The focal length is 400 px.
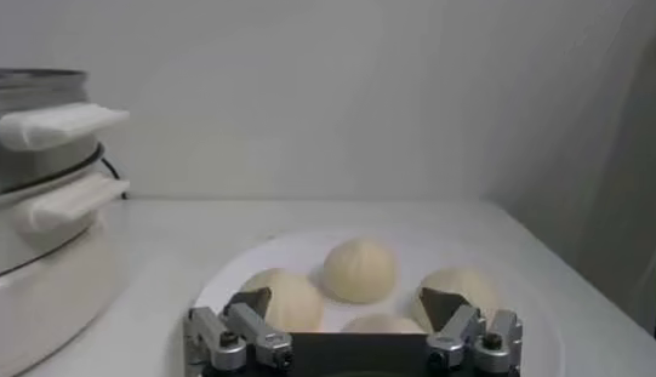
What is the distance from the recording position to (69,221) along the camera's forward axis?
28.7cm

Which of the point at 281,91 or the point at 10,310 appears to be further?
the point at 281,91

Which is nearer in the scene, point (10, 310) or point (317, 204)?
point (10, 310)

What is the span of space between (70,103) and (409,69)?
436mm

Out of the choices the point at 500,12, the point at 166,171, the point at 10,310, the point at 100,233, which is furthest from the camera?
the point at 166,171

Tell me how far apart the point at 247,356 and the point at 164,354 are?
9.28 inches

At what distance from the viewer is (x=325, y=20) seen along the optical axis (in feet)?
1.879

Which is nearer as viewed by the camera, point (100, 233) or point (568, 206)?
point (100, 233)

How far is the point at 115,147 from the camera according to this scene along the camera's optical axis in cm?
63.9

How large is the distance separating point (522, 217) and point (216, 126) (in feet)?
1.711

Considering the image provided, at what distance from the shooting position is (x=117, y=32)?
0.588 meters

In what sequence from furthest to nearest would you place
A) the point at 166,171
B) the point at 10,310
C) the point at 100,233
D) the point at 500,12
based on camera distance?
the point at 166,171, the point at 500,12, the point at 100,233, the point at 10,310

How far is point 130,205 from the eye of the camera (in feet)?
2.087

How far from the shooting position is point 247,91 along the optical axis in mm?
607

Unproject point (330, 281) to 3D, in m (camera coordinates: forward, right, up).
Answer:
(0.409, 0.003, -0.097)

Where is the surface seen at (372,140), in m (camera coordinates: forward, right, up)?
(0.624, 0.070, 0.075)

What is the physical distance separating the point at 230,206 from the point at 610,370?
0.534 meters

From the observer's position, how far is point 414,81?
1.951 ft

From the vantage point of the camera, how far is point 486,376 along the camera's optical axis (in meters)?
0.139

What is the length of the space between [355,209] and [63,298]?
0.422 metres

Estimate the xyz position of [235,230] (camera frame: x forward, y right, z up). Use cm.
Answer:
(57.7, -13.4, -6.2)

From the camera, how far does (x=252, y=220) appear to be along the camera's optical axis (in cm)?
61.8

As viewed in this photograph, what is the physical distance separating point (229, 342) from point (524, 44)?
1.960ft
